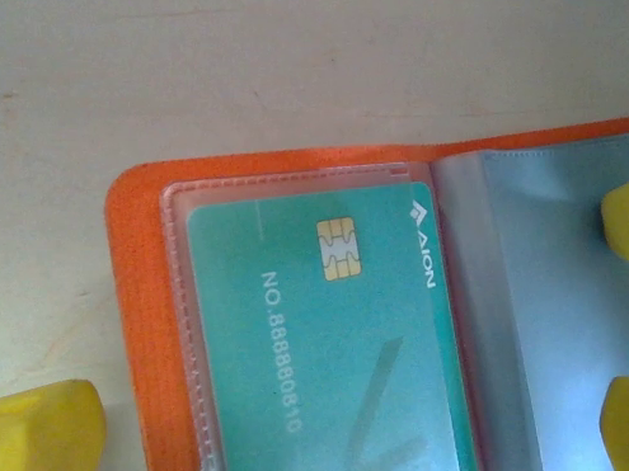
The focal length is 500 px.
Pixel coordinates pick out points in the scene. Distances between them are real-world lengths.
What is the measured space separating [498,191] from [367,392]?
54mm

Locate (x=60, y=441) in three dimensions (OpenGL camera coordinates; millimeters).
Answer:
(-42, -34, -85)

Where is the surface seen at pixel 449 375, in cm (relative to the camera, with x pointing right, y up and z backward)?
(2.9, -3.0, -10.6)

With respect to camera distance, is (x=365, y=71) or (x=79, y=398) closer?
(x=79, y=398)

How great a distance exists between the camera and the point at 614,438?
0.290ft

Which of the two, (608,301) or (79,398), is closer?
(79,398)

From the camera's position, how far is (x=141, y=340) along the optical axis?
0.092 meters

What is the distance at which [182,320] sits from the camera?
0.090 meters

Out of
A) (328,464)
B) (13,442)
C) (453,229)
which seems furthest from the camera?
(453,229)

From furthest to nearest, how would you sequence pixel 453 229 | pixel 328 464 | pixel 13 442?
pixel 453 229, pixel 328 464, pixel 13 442

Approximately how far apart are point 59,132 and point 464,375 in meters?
0.104

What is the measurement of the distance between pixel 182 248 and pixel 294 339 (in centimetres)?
2.6

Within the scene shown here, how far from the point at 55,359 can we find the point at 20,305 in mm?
14

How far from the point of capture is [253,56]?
0.117m

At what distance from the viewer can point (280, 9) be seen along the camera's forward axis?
11.8 centimetres

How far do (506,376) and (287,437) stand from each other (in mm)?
52

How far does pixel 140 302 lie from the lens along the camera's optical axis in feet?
0.303

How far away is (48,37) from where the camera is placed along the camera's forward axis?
0.362 ft

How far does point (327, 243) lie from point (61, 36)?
75 millimetres

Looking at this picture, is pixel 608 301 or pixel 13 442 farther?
pixel 608 301

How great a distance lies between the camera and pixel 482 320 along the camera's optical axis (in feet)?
0.370

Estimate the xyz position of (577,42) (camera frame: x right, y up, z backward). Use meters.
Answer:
(0.072, 0.053, -0.130)

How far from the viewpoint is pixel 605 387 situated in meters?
0.117
